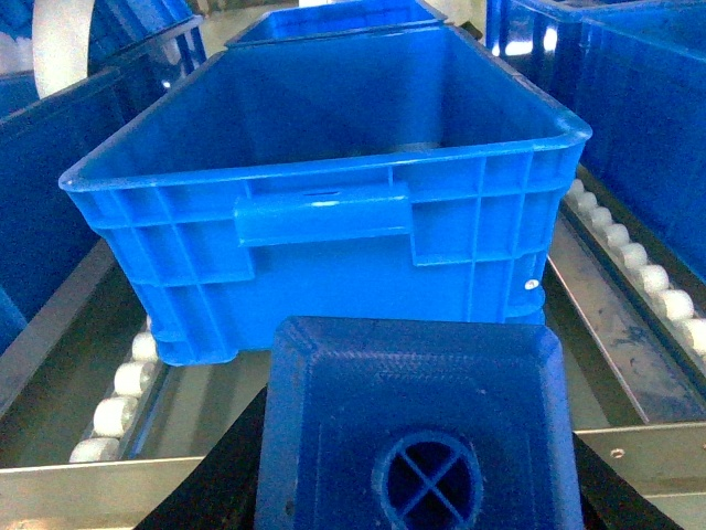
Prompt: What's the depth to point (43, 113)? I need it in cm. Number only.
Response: 45.3

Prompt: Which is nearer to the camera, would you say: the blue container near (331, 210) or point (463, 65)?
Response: blue container near (331, 210)

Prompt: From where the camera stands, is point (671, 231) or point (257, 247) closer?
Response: point (257, 247)

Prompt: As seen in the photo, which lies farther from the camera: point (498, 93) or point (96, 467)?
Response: point (498, 93)

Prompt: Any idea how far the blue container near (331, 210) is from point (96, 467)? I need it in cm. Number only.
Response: 21.9

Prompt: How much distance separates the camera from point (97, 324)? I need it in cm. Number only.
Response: 42.3

